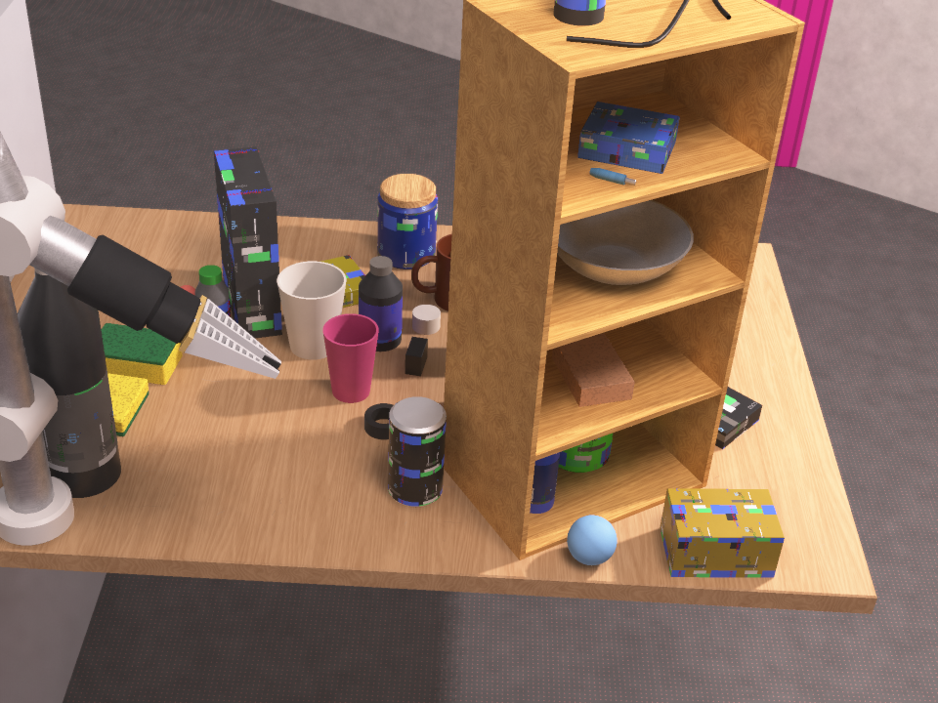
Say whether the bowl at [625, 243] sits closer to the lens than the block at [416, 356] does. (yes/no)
Yes.
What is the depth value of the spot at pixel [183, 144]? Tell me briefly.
12.8 feet, roughly.
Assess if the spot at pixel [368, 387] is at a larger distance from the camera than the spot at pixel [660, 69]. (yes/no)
Yes.
